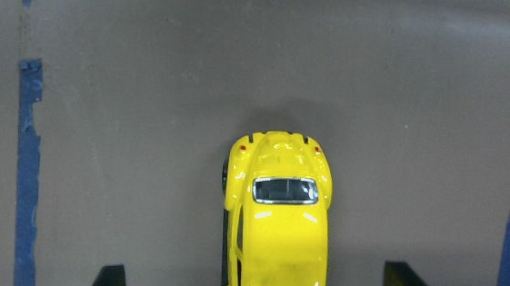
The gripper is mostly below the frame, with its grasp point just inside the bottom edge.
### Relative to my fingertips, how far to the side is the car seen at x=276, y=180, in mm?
11 millimeters right

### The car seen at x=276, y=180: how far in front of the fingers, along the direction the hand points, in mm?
16 millimeters

